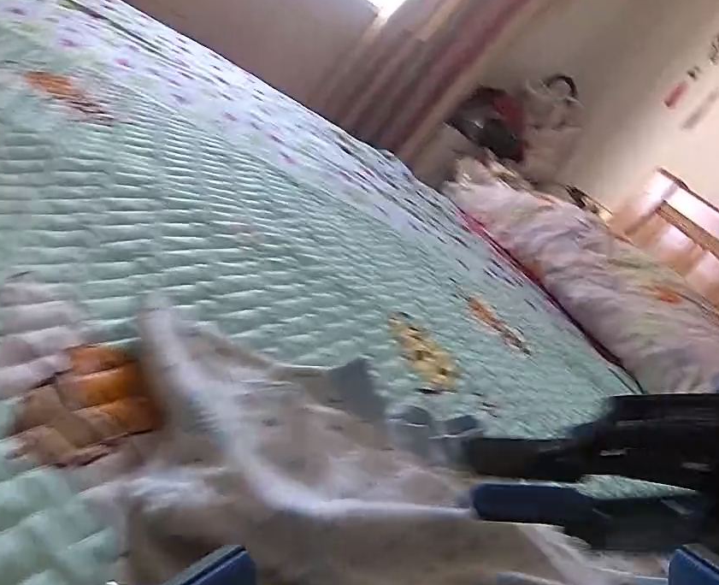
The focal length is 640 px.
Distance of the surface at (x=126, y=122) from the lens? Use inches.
approximately 21.9 inches
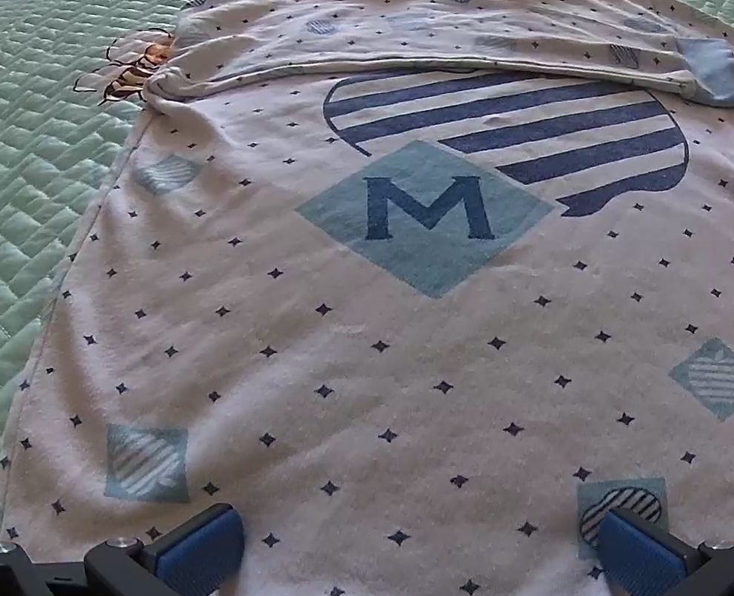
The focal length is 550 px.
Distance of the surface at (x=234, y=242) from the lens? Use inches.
approximately 7.9 inches
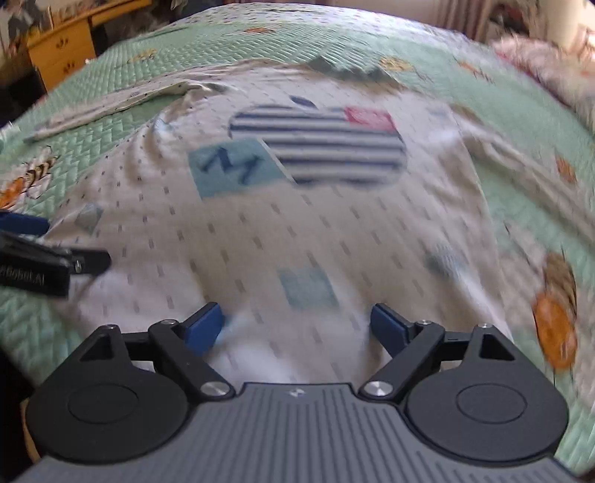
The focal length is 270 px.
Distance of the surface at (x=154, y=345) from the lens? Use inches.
approximately 3.0 inches
